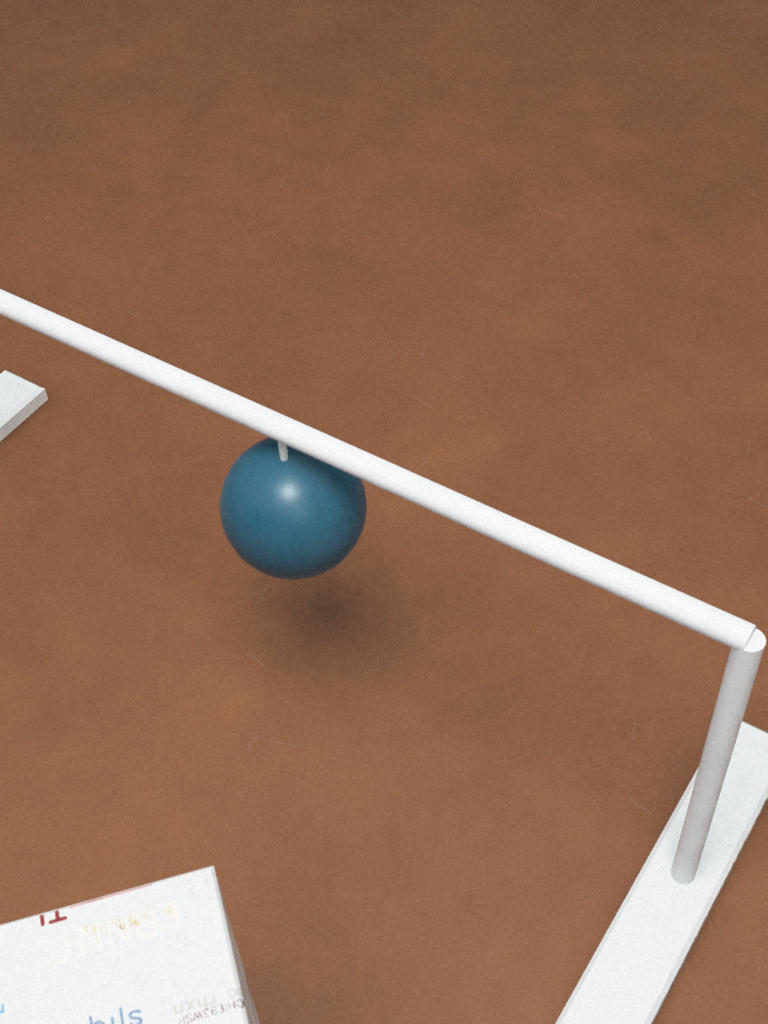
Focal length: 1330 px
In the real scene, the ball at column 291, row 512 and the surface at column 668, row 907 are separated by 22 cm, point to point.
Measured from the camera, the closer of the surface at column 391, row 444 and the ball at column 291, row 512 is the ball at column 291, row 512.
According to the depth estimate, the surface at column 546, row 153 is 88 cm from the camera.
